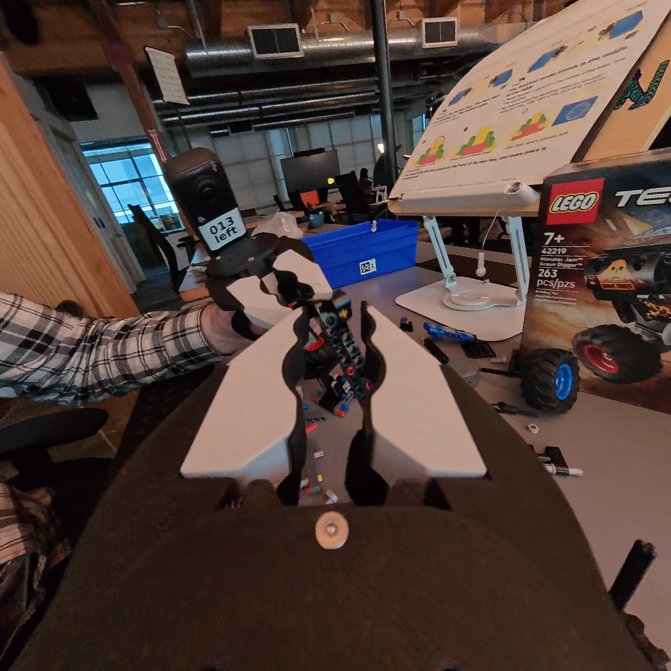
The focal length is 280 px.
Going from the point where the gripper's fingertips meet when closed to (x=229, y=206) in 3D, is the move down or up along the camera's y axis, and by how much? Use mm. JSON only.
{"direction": "up", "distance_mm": 99}

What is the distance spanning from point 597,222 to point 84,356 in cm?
56.4

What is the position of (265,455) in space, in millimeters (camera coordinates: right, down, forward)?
(-16, 28, 66)

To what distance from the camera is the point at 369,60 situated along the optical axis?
14.265 ft

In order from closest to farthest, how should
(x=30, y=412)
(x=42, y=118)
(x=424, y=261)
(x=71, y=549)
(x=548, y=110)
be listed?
1. (x=548, y=110)
2. (x=71, y=549)
3. (x=424, y=261)
4. (x=30, y=412)
5. (x=42, y=118)

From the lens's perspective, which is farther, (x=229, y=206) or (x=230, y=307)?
(x=229, y=206)

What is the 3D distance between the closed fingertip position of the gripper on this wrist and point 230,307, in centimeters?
10.5

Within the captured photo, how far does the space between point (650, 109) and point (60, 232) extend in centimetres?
90.3

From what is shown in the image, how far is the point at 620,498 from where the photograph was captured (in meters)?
0.185

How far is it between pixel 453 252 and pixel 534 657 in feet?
2.685

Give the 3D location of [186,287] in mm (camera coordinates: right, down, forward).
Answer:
(-435, -139, 820)

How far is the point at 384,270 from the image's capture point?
0.688 m

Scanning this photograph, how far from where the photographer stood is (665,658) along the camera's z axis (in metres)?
0.112

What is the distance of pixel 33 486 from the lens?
47.1 centimetres

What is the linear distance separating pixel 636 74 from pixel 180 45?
5.514 metres

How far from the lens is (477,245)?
2.459m

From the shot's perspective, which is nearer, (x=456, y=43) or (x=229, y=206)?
(x=229, y=206)

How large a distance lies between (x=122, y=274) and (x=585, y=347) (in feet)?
18.444

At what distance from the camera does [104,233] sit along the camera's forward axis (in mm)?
4403

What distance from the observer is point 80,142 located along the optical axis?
14.878 ft

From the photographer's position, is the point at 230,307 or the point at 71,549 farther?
the point at 71,549

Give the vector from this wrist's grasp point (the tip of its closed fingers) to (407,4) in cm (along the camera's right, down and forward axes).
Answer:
(115.0, -529.6, 435.8)

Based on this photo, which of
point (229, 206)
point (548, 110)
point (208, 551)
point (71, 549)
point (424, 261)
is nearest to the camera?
point (208, 551)

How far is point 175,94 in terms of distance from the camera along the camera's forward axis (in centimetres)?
224.9

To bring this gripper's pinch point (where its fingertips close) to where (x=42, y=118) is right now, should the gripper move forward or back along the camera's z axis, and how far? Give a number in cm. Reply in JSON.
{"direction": "forward", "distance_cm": 348.3}

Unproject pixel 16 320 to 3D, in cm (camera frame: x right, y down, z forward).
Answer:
(-36.8, -1.8, 32.4)

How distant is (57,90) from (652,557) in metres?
6.672
